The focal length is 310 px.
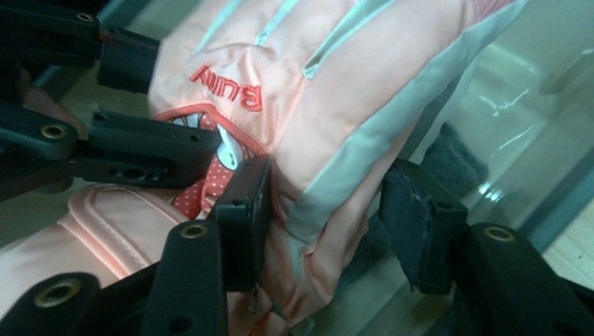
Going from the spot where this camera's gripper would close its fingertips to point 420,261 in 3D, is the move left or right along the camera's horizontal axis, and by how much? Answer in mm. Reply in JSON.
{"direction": "right", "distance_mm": 21}

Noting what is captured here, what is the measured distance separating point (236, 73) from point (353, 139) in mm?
44

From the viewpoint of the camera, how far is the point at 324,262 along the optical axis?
98 millimetres

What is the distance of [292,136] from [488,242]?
51 mm

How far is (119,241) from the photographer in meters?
0.080

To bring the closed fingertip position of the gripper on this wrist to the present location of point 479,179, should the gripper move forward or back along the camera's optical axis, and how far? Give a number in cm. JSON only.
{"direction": "forward", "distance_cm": 4.6}

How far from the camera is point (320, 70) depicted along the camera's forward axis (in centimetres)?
9.0

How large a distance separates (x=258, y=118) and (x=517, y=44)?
0.171 meters

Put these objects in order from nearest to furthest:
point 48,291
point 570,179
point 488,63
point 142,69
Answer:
point 48,291 < point 142,69 < point 570,179 < point 488,63

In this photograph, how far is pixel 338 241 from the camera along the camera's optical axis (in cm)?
9.0

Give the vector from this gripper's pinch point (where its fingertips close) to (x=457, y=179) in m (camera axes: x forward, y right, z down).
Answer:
(0.049, 0.077, 0.000)

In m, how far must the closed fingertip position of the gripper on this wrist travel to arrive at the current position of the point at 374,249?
0.070

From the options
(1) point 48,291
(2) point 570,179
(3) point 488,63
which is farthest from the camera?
(3) point 488,63

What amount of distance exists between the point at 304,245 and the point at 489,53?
0.163 metres

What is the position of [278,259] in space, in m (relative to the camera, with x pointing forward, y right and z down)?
(0.091, -0.005, 0.027)

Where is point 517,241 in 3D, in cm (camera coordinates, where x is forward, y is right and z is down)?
(6.3, 4.6, 1.5)

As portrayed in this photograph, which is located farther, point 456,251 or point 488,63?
point 488,63

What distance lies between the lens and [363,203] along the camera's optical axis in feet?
0.288

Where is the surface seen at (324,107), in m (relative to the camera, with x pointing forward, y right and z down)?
(0.088, 0.008, -0.018)

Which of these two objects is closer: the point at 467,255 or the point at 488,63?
the point at 467,255

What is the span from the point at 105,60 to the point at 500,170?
0.625 ft

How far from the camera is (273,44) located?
0.097 metres

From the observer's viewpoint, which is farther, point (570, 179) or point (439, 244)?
point (570, 179)

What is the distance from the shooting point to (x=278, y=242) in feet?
0.298

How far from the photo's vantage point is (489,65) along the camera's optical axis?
17.2 cm

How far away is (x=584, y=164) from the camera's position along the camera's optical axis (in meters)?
0.149

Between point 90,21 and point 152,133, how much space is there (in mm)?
66
